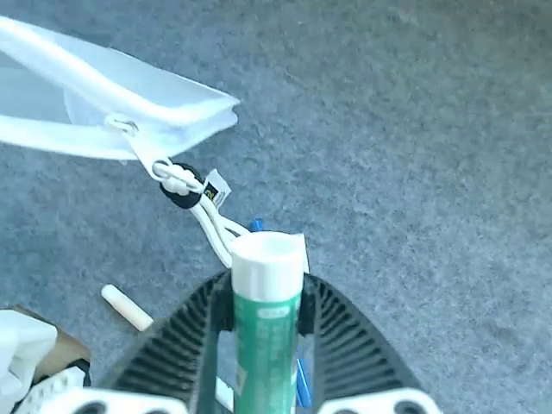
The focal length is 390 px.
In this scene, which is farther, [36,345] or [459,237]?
[459,237]

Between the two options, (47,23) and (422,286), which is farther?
(47,23)

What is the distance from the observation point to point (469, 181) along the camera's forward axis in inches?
12.78

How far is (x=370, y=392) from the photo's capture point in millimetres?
80

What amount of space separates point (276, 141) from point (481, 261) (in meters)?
0.193

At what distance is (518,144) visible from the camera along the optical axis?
0.332m

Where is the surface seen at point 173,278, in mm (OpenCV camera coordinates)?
(-90, 56, 310)

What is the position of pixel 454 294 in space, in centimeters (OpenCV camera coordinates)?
(13.0, 6.8, 30.4)

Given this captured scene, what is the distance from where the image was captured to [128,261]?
31.3cm

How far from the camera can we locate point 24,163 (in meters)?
0.332

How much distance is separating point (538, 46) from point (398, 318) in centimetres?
27.7

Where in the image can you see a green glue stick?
[266,337]

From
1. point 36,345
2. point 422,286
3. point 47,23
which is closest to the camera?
point 36,345

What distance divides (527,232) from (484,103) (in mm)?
116

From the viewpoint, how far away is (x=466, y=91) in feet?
1.124

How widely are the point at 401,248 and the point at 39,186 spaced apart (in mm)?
304

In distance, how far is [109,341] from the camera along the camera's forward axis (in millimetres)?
299

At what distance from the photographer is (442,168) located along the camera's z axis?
327 millimetres
